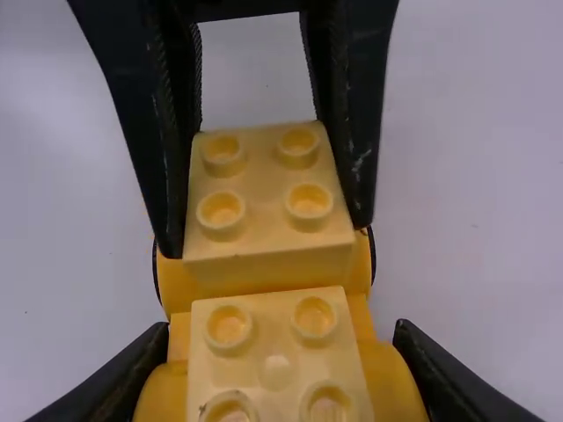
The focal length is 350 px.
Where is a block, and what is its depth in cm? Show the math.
Pixel: (274, 356)
Endpoints: (189, 354), (358, 354)
Span in pixels = 358 - 189 = 169 px
Actual span ≈ 3.2 cm
Depth = focal length · actual span / span in pixels = 350 · 3.2 / 169 = 6.6 cm
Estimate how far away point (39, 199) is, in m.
0.147
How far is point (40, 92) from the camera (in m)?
0.201
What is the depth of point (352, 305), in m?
0.086
